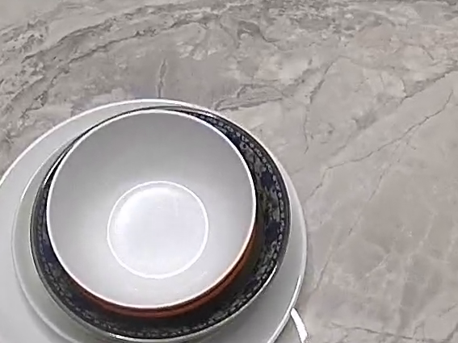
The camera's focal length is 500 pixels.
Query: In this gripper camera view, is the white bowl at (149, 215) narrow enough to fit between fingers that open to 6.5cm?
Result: Nope
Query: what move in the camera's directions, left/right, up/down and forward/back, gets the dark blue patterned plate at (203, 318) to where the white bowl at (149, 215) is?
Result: Left by 3.2cm; up by 5.2cm; forward by 3.7cm
